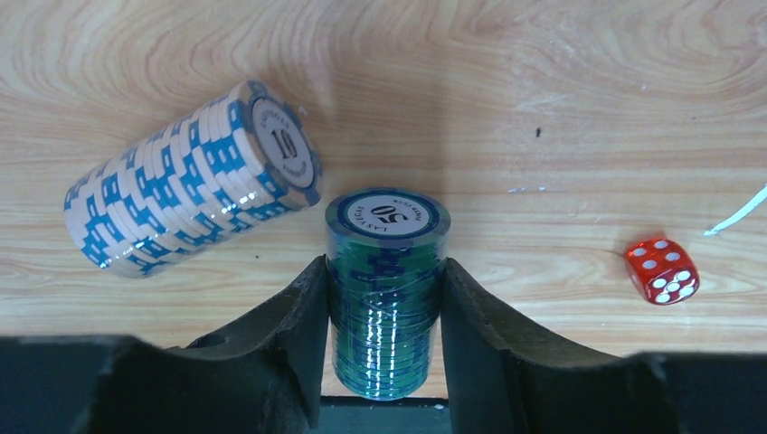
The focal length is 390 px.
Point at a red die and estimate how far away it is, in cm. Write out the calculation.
Pixel: (658, 262)
Edges: (647, 240), (677, 301)
Size in the image = sqrt((677 - 647)^2 + (301 - 240)^2) = 68 px
Real size: about 2.3 cm
Distance from the camera = focal length * real size / size in the image = 390 * 2.3 / 68 = 13.2 cm
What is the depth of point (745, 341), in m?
0.17
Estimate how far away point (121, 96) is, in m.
0.13
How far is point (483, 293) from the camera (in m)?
0.11
